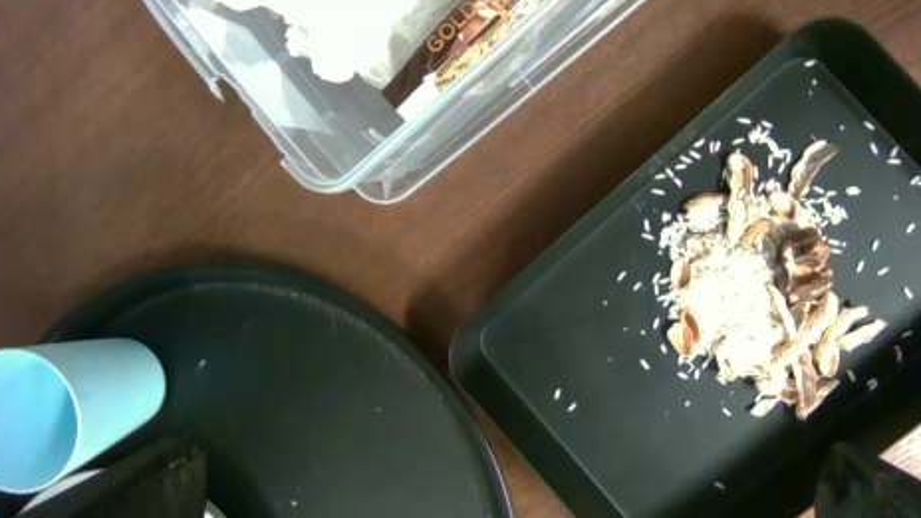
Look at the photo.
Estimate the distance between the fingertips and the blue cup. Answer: 38.7 cm.
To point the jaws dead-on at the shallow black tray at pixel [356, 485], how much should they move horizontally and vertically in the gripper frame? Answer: Left 9.4 cm / down 23.2 cm.
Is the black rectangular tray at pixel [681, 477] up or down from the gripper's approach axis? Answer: Down.
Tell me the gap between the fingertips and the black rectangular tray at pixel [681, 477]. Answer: 30.9 cm.
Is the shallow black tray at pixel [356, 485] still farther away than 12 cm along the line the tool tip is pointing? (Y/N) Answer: Y.
